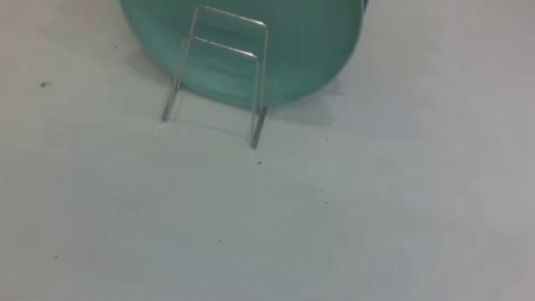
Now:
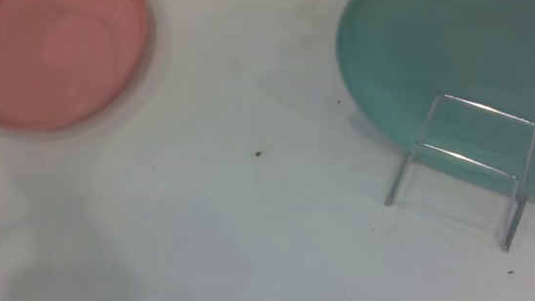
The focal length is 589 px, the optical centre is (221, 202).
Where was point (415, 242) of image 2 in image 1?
[186, 146]
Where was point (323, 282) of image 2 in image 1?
[113, 181]
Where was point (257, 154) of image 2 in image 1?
[42, 84]
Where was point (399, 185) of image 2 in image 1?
[170, 107]
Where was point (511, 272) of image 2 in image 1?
[259, 163]
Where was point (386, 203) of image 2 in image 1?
[162, 119]
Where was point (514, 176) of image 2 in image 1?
[255, 92]
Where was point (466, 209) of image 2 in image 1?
[223, 121]
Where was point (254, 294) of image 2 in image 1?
[49, 196]
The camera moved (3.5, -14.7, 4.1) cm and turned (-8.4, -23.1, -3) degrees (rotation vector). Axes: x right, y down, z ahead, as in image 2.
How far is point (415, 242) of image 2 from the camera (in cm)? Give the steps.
Match in image 1: (186, 146)
Lens distortion: small
With the camera's turn undone = (186, 146) rotated by (8.4, 23.1, 3) degrees = (440, 54)
Disparity in y = 54 − 242 = -188 px
Pixels from centre = 54 − 202 = -148 px
Depth = (focal length × move down − pixels from centre × move ahead) ÷ disparity = (589 × (-14.7) − (-148) × 4.1) ÷ (-188) = (-8658.3 − (-606.8)) ÷ (-188) = -8051.5 ÷ (-188) = 42.8 cm
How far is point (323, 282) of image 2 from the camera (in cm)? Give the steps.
Match in image 1: (113, 181)
Lens distortion: small
With the camera's turn undone = (113, 181) rotated by (8.4, 23.1, 3) degrees = (358, 92)
Disparity in y = 92 − 282 = -190 px
Pixels from centre = 92 − 202 = -110 px
Depth = (focal length × move down − pixels from centre × move ahead) ÷ disparity = (589 × (-14.7) − (-110) × 4.1) ÷ (-190) = (-8658.3 − (-451)) ÷ (-190) = -8207.3 ÷ (-190) = 43.2 cm
